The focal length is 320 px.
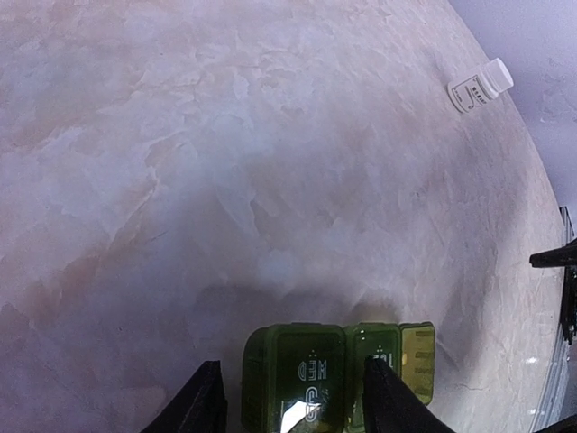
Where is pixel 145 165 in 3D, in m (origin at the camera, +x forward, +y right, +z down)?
(0.103, -0.050, -0.018)

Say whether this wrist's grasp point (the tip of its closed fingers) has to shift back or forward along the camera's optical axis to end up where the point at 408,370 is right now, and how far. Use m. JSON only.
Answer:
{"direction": "forward", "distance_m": 0.020}

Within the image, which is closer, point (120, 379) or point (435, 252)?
point (120, 379)

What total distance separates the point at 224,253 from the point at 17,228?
73 millimetres

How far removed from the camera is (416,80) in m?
0.226

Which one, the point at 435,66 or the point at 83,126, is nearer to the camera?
the point at 83,126

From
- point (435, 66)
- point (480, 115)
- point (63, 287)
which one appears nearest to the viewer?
point (63, 287)

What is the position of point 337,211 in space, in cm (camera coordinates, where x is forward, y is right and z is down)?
(14.4, 2.2, -0.3)

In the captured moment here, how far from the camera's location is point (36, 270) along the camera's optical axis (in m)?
0.076

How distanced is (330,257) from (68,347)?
0.106 metres

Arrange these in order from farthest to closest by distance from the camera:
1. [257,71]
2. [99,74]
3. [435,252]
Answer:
[435,252] → [257,71] → [99,74]

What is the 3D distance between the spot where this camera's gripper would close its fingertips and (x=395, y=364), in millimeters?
41

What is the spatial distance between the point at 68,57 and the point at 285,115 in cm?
10.0

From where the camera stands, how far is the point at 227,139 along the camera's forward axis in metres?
0.123

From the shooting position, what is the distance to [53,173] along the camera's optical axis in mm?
85

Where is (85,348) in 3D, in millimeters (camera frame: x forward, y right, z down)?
(78, -63, 40)

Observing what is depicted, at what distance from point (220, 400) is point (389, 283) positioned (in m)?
0.097

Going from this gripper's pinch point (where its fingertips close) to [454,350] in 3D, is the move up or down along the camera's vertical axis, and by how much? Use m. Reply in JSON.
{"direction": "down", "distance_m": 0.032}

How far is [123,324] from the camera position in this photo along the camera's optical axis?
8.7 cm

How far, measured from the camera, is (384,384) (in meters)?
0.076

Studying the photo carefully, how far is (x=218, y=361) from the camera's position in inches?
3.80

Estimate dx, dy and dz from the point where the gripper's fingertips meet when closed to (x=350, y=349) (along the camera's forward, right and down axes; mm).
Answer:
(4, 19, -7)

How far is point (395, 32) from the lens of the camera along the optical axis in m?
0.236

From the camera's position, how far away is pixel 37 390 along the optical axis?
0.065m

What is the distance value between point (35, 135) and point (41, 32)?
52 mm

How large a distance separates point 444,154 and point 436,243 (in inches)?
2.98

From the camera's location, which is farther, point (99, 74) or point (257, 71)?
point (257, 71)
